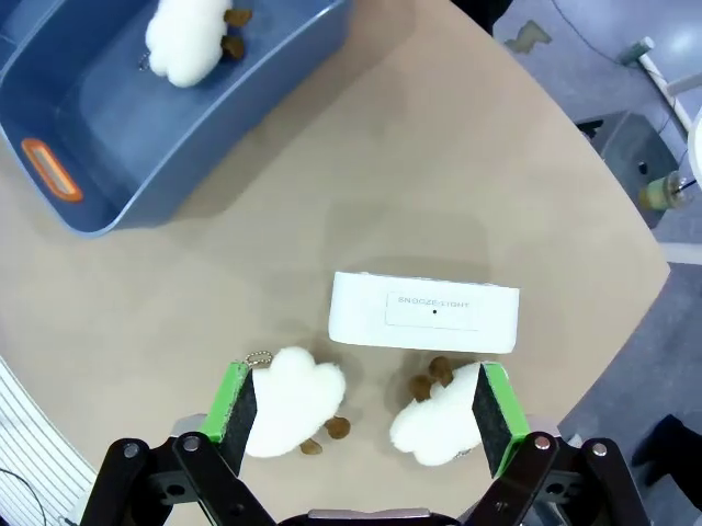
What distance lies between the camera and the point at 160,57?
25.8 centimetres

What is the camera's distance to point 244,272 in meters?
0.322

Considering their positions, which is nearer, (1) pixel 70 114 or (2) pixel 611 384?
(1) pixel 70 114

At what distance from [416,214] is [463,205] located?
0.137ft

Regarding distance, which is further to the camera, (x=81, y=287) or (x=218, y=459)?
(x=81, y=287)

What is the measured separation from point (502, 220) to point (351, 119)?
15.5 cm

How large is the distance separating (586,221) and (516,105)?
0.127 meters

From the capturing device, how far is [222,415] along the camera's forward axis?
0.351 ft

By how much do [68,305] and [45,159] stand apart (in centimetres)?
14.6

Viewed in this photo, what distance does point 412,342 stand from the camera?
0.854ft

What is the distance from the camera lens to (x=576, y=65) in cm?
118.1

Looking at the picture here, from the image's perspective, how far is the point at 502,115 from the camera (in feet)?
1.046

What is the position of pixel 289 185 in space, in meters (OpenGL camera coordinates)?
(-0.051, 0.069, -0.318)

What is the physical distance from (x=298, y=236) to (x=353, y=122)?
0.347 feet

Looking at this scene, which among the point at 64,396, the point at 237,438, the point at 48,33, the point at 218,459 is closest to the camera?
the point at 218,459

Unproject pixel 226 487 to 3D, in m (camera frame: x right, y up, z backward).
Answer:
(-0.028, -0.049, -0.077)

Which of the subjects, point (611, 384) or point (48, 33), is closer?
point (48, 33)

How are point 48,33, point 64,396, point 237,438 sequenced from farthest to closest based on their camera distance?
1. point 64,396
2. point 48,33
3. point 237,438

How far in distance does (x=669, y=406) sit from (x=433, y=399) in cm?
171.8

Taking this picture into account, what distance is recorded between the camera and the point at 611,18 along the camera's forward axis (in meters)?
1.167

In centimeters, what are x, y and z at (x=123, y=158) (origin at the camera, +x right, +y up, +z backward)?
(-20.2, 9.9, -30.2)

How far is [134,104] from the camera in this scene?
300 mm

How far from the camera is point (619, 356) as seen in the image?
1.238m
